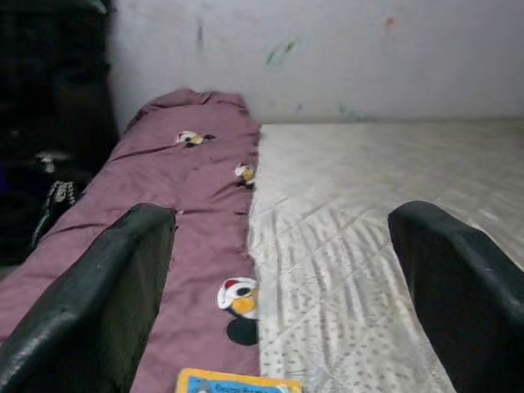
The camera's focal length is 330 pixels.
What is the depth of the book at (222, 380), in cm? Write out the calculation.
Physical size ≈ 14.5 cm
Edge pixels: (178, 380), (291, 380)
Size in the image = 291 - 178 = 113 px
Depth = focal length * physical size / size in the image = 330 * 14.5 / 113 = 42.3 cm
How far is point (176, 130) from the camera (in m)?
1.156
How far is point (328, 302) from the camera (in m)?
0.569
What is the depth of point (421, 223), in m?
0.087
